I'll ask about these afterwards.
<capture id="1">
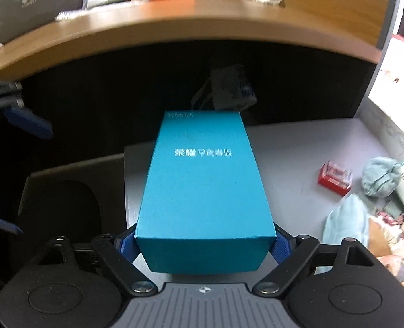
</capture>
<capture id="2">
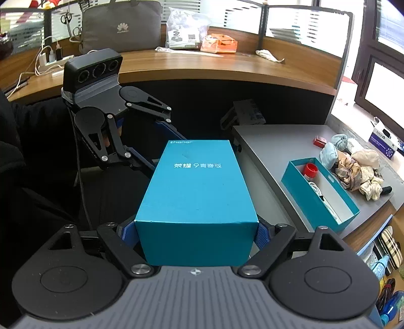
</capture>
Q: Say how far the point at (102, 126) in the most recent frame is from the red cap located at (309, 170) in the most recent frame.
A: 0.380 metres
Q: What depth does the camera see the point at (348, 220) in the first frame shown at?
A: 0.163 metres
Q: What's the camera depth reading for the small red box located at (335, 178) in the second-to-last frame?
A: 0.227 metres
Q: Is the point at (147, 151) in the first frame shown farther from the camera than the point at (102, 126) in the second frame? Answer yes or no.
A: yes
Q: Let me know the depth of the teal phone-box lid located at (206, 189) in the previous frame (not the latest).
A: 0.131 metres
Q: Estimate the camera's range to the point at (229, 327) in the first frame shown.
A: 0.038 metres
